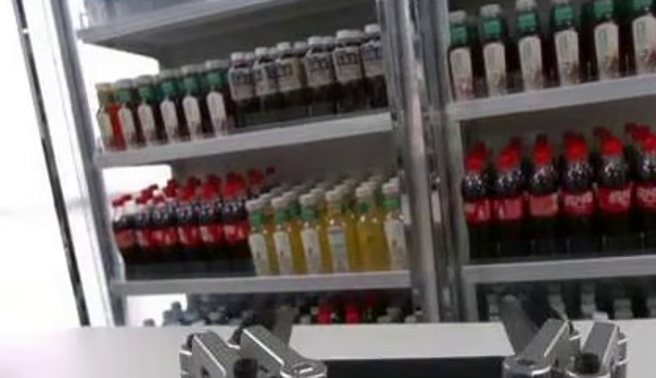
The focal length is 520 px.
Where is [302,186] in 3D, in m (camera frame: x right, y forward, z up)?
(-0.064, 1.421, 0.006)

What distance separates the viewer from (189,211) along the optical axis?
1.40 m

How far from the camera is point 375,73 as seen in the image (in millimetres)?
1195

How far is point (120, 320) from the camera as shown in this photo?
2.40 meters

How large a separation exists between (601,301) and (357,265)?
22.78 inches

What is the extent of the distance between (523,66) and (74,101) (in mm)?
1916

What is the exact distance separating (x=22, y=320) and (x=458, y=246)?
2406 mm

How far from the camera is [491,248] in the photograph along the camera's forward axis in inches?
43.80

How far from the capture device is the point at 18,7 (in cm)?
141.2

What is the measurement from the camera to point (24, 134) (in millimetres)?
2483

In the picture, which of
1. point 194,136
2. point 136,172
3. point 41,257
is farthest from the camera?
point 41,257

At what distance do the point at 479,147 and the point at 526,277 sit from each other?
30.1 cm

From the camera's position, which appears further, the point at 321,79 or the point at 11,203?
the point at 11,203

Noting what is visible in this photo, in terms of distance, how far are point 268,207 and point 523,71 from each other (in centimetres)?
69.0

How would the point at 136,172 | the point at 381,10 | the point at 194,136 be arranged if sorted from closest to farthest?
the point at 381,10 < the point at 194,136 < the point at 136,172

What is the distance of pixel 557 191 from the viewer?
3.431 ft

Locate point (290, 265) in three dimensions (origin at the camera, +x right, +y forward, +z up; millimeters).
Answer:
(-89, 1301, -188)

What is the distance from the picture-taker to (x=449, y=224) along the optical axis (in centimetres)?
112.4

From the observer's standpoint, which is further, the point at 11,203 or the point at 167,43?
the point at 11,203

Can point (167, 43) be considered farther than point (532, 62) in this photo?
Yes

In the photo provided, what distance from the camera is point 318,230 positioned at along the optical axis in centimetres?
126.3

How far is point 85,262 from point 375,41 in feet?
6.08

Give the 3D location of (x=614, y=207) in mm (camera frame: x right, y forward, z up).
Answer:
(576, 991, -36)
